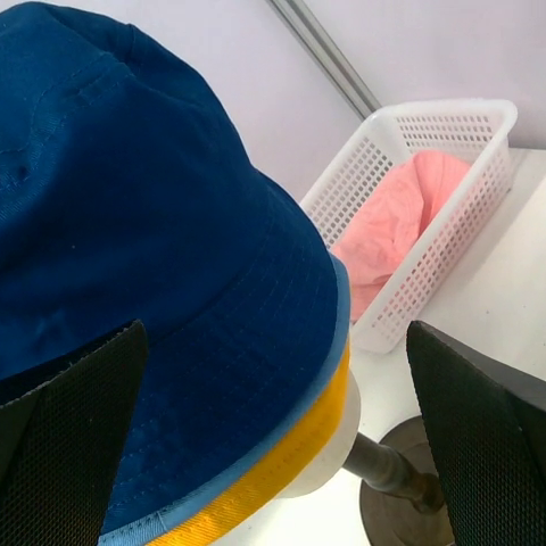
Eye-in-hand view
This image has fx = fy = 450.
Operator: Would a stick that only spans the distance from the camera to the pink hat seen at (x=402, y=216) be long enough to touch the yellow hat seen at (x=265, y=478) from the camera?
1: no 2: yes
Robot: 2
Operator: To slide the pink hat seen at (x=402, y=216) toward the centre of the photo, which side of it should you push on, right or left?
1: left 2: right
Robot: 2
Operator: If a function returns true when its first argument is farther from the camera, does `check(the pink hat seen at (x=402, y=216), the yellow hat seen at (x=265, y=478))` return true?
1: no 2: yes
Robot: 2
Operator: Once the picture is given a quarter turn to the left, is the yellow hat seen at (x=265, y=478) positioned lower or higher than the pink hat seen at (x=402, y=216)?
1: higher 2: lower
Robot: 2
